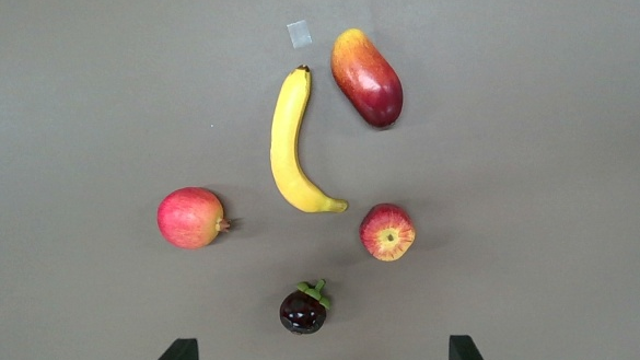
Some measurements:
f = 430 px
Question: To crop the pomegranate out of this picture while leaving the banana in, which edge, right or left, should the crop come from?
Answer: Left

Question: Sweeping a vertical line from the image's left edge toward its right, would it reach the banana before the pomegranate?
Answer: No

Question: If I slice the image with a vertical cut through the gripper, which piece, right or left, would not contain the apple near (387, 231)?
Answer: Left

